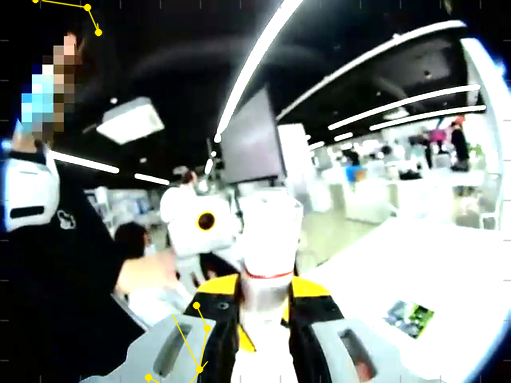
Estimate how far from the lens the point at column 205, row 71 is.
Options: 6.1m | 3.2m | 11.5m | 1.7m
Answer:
1.7m
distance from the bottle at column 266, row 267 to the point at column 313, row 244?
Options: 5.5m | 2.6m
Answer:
2.6m
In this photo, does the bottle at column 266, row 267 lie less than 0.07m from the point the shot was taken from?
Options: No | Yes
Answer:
No
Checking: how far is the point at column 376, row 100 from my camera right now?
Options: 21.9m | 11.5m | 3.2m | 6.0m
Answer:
3.2m
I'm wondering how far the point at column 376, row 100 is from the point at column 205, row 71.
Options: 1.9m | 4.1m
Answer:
4.1m
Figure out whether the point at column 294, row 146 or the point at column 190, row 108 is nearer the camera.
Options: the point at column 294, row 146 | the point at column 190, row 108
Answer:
the point at column 190, row 108
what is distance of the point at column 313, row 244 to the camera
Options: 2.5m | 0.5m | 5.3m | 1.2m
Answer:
2.5m
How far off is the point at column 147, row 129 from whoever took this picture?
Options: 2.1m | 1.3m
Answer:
2.1m
